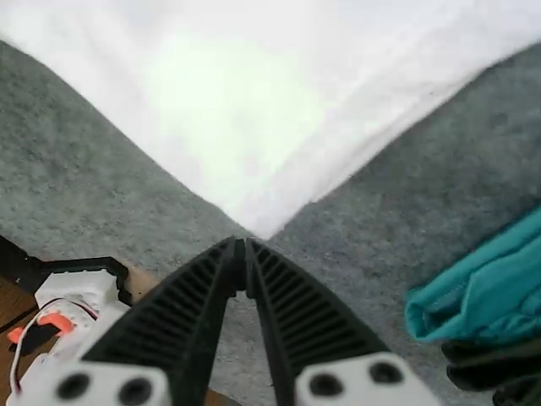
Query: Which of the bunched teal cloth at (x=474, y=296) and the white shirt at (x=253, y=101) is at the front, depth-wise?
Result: the white shirt
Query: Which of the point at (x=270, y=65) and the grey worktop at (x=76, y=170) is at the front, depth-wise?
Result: the point at (x=270, y=65)
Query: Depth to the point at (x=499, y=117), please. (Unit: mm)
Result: 130 mm
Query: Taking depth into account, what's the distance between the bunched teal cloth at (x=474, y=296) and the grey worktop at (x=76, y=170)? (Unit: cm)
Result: 19.4 cm
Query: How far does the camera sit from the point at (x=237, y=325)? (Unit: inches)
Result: 9.7 in
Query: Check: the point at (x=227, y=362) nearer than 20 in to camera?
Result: yes
